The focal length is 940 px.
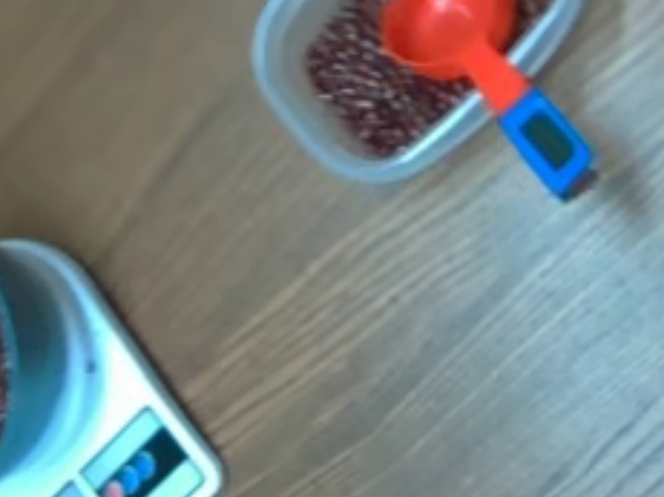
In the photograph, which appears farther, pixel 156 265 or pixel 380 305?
pixel 156 265

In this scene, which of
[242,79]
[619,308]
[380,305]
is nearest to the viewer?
[619,308]

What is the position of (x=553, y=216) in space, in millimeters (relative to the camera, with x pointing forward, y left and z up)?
(478, -112, 17)

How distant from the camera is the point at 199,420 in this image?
0.56m

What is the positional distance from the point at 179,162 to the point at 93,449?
0.586 feet

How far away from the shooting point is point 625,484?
0.47 m

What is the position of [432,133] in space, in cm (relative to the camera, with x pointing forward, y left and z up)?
(42.7, -4.6, 5.3)

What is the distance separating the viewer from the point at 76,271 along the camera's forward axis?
1.891 ft

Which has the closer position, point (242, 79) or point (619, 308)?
point (619, 308)

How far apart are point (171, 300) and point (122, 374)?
5.2cm

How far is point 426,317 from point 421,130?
4.02 inches

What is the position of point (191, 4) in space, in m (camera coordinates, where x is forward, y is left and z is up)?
(0.566, 0.088, 0.152)

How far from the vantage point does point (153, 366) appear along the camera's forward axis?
0.57 metres

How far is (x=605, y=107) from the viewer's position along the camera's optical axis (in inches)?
18.39

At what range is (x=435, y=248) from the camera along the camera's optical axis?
19.81 inches

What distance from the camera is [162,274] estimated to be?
572 mm

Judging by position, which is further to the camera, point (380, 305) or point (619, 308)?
point (380, 305)

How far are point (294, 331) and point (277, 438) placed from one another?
0.06 metres

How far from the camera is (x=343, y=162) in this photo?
1.459 feet

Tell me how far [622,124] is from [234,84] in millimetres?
225

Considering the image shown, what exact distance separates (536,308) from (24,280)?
0.925 feet

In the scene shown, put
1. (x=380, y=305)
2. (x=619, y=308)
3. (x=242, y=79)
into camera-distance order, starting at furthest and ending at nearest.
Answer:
(x=242, y=79), (x=380, y=305), (x=619, y=308)

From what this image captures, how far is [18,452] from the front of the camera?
51.5 centimetres
